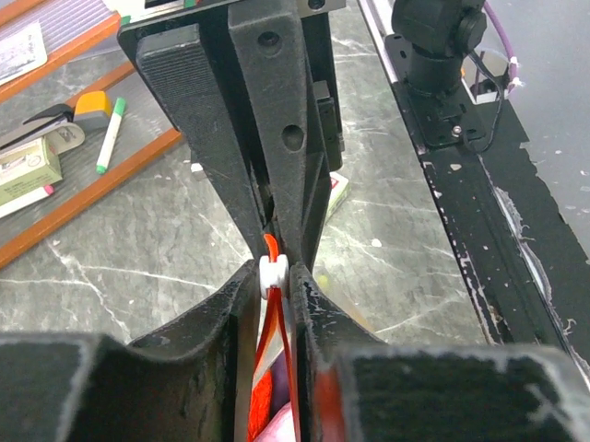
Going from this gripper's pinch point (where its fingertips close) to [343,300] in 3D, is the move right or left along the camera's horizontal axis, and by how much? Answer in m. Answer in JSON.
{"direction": "right", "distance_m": 0.056}

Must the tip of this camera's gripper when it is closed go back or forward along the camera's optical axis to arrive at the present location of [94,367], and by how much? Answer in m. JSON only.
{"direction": "back", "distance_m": 0.116}

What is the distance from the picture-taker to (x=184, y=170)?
1.664ft

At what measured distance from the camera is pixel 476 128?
0.46 meters

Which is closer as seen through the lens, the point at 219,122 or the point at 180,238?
the point at 219,122

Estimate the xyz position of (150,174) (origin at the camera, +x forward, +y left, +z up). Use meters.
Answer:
(0.512, 0.187, 0.060)

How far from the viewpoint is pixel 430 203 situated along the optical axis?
0.44 metres

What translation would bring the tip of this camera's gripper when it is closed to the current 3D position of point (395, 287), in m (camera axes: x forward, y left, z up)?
(0.250, -0.108, -0.049)

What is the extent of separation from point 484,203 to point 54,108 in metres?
0.56

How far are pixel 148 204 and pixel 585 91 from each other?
54.3 centimetres

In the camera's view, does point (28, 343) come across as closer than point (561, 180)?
Yes

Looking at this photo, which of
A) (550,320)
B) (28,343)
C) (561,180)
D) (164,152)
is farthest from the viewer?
(164,152)

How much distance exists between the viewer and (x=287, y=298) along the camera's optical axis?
0.451ft

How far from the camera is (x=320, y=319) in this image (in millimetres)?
92

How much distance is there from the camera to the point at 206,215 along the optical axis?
18.58 inches

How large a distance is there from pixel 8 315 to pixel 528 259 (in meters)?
0.56

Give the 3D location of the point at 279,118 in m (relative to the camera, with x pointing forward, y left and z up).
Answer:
(0.137, 0.005, 0.035)

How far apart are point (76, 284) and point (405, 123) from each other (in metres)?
0.44

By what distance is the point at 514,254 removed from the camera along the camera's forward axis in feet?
1.29

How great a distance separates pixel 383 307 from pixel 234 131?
298mm

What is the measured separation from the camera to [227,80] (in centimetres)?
13.7

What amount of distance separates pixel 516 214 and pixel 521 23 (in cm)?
29.9

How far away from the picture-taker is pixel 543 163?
434mm

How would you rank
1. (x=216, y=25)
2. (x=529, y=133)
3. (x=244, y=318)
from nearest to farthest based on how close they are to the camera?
(x=244, y=318)
(x=216, y=25)
(x=529, y=133)

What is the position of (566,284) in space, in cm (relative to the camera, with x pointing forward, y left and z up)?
(37.2, -25.5, -5.9)

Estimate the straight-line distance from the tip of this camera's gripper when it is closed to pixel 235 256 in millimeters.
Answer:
298

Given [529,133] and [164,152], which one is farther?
[164,152]
